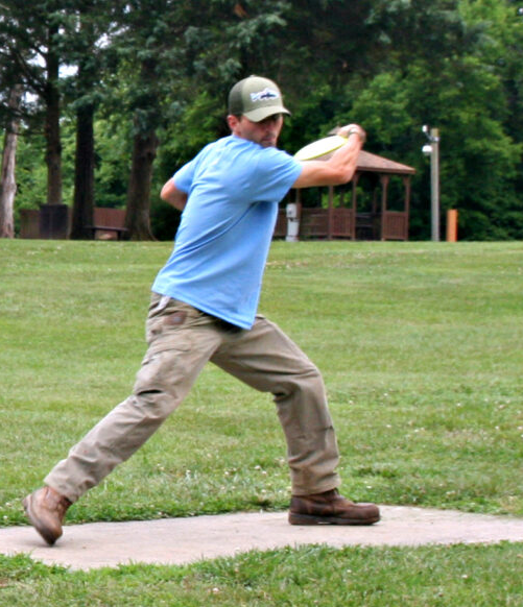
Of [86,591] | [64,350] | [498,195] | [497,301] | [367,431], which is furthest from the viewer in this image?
[498,195]

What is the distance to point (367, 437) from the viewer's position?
9651mm

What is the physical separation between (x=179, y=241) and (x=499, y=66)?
51.4 m

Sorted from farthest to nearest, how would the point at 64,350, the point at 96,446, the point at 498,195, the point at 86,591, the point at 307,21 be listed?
1. the point at 498,195
2. the point at 307,21
3. the point at 64,350
4. the point at 96,446
5. the point at 86,591

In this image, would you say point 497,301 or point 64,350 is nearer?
point 64,350

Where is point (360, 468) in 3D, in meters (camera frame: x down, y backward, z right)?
(0.99, -8.32, 0.59)

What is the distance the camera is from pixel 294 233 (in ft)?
144

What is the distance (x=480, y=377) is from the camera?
13.5 m

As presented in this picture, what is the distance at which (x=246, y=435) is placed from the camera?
995cm

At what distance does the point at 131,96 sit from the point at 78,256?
7.36 metres

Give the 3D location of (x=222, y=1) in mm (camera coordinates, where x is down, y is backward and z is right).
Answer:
(-7356, -33467, -940)

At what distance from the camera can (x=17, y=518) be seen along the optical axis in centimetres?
651

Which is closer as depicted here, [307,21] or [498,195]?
[307,21]

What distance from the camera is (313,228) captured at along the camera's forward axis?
44873mm

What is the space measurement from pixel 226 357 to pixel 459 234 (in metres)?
49.2

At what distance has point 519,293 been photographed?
70.8ft

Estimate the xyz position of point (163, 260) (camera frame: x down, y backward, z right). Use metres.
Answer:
(-0.86, -27.44, -1.95)

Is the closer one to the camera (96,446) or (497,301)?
(96,446)

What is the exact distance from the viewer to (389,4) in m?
33.8

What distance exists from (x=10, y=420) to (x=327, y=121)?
44852mm

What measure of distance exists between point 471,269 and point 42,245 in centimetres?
1050

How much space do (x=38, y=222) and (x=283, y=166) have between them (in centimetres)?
4186

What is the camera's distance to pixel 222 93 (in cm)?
3630
